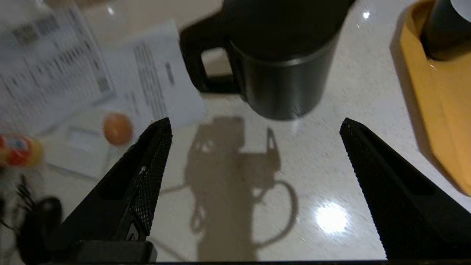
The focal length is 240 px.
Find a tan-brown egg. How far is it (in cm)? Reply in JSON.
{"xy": [116, 122], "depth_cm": 41.2}
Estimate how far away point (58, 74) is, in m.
0.494
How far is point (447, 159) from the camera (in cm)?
31.7
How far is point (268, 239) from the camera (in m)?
0.362
